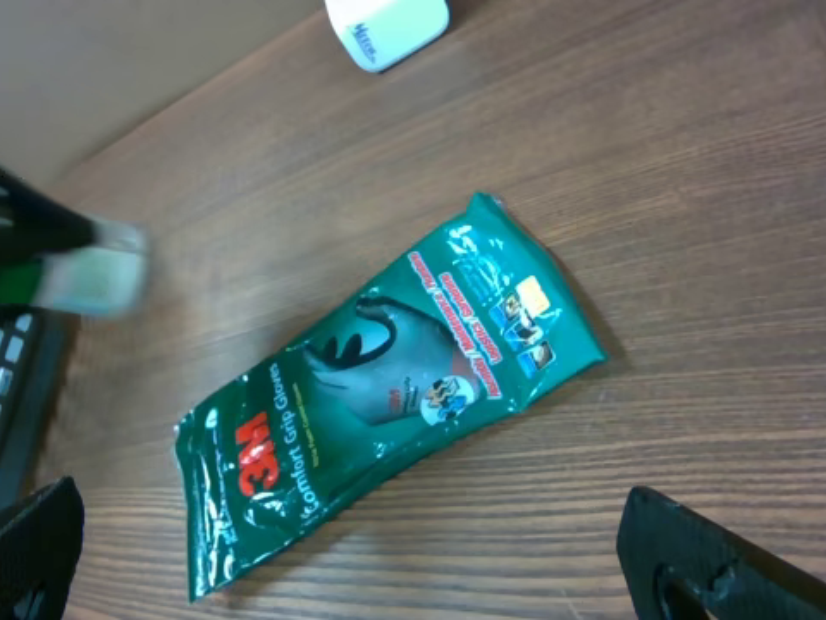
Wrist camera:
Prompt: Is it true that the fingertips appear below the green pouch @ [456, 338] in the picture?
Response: yes

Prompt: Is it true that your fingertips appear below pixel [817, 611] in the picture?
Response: no

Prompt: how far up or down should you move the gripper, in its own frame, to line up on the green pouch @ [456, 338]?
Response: 3.1 inches down

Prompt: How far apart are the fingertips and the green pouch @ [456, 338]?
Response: 9.2 inches

